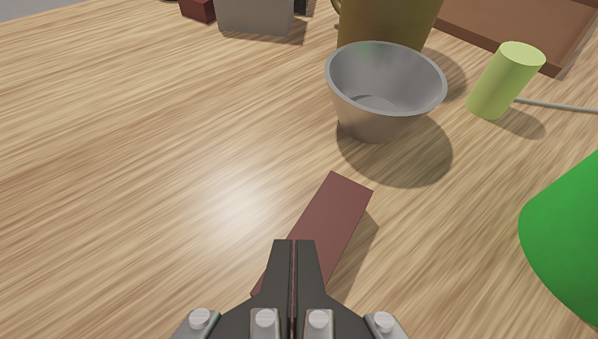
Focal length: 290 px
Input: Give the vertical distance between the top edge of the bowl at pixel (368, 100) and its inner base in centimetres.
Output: 3.7
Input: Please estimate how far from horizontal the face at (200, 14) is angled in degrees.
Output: 90
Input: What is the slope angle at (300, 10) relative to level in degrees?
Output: 90
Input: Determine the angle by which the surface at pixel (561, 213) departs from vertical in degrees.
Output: 0
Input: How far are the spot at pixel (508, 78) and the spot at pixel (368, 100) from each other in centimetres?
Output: 9.7
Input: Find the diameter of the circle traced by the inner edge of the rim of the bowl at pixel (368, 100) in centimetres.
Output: 7.4
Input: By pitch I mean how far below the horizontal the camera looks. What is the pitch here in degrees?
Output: 54
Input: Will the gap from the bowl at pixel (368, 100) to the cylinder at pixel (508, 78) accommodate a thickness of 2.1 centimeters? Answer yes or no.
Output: Yes.
